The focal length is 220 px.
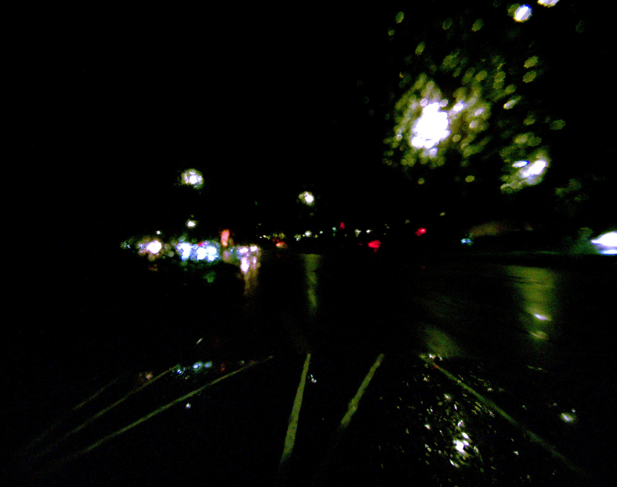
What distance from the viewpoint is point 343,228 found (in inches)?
848

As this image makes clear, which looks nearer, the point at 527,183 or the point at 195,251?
the point at 195,251

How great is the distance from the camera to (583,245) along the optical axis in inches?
1208

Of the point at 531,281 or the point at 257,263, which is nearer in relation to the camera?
the point at 531,281

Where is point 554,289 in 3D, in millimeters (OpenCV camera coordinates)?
(7238, 1283, 6402)

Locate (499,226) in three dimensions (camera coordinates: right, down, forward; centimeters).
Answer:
(6261, -645, 7134)

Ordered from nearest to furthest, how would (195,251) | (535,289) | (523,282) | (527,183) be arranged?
(535,289) → (523,282) → (195,251) → (527,183)

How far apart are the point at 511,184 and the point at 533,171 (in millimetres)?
5983

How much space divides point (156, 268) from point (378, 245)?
69.9 feet

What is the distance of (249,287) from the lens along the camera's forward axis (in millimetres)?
8428

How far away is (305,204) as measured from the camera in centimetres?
4464

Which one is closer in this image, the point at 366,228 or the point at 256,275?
the point at 256,275

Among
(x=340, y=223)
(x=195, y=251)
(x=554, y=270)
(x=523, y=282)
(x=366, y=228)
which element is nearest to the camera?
(x=523, y=282)

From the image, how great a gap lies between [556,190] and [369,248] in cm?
6886

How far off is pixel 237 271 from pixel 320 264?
5125mm

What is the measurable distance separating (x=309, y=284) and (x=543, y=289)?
23.5 feet

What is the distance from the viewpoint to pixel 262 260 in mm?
19329

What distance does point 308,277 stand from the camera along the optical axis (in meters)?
10.1

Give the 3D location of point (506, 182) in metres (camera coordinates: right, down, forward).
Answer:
(56.35, -18.28, 61.91)

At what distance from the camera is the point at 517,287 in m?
6.81

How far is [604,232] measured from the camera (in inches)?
1623

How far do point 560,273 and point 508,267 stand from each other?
1.99 meters

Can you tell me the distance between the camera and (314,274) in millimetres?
10962
